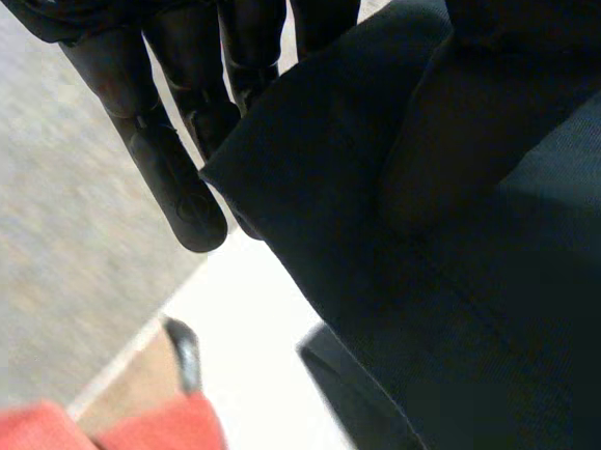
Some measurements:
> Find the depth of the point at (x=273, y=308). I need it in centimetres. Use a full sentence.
From the viewpoint of this photo, the point at (x=273, y=308) is 38.1 cm away.
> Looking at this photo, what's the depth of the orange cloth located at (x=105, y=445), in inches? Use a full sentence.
The orange cloth located at (x=105, y=445) has a depth from the camera of 10.3 in.
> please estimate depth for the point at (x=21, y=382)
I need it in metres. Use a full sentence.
In this image, the depth of the point at (x=21, y=382) is roughly 0.541 m.
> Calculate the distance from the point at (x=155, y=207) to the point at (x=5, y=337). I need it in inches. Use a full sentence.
In the real scene, the point at (x=155, y=207) and the point at (x=5, y=337) are separated by 10.0 in, point to point.
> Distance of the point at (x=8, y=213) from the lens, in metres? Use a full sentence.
The camera sees the point at (x=8, y=213) at a depth of 0.520 m.
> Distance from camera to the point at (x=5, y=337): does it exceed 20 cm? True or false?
True.
